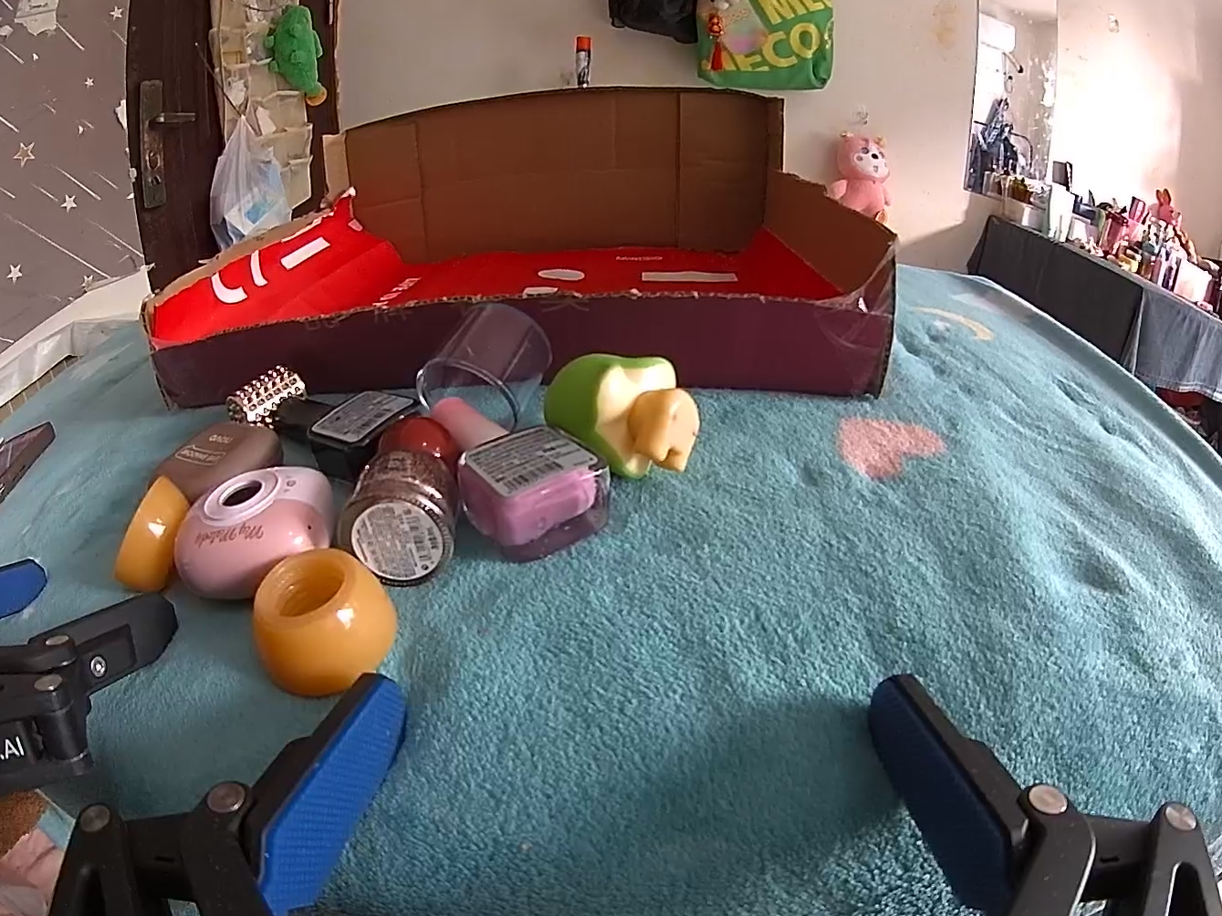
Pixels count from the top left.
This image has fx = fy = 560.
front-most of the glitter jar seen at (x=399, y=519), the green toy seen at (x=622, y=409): glitter jar
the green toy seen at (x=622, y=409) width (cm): 5
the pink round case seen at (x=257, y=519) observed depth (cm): 12
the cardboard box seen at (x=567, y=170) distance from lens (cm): 38
